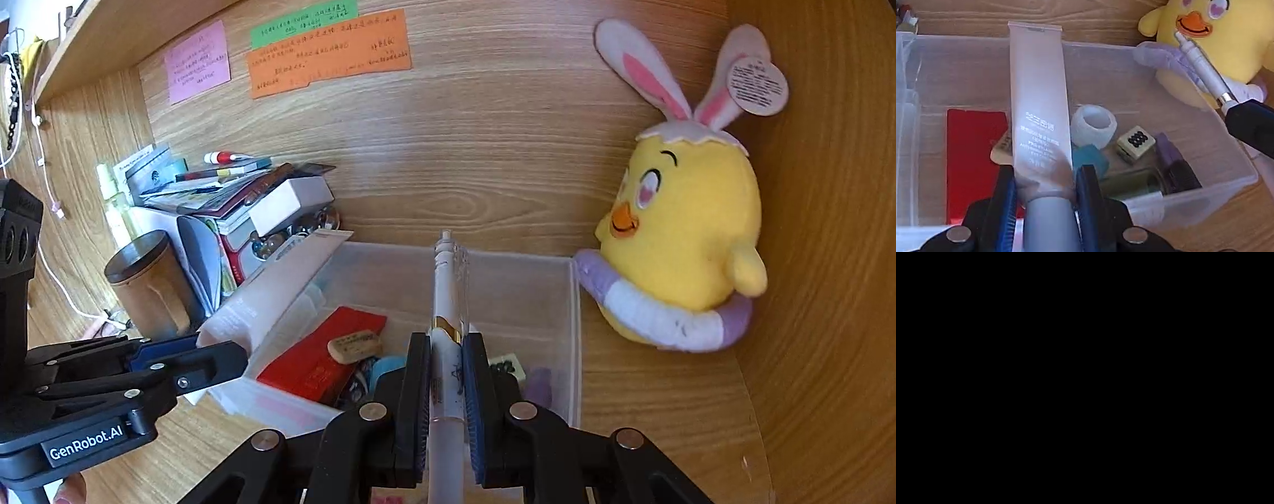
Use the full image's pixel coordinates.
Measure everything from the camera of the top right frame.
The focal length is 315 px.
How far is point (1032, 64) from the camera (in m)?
0.16
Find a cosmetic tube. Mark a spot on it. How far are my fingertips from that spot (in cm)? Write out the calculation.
Where the fingertips would meet: pixel (1047, 178), depth ≈ 13.1 cm
Cosmetic tube: pixel (1039, 103), depth ≈ 14.0 cm
Forward = object depth − fingertip depth = 14.0 − 13.1 = 0.9 cm
Right of the fingertips ≈ -0.4 cm
Down from the fingertips ≈ -3.2 cm
Straight-line distance = √(forward² + right² + down²) = √(0.9² + (-0.4)² + (-3.2)²) = 3.3 cm
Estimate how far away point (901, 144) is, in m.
0.22
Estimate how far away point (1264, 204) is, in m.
0.27
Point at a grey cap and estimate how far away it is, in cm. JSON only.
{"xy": [1052, 239], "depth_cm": 9.7}
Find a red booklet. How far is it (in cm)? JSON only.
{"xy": [975, 155], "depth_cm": 23.0}
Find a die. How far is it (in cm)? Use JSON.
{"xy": [1135, 143], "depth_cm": 27.3}
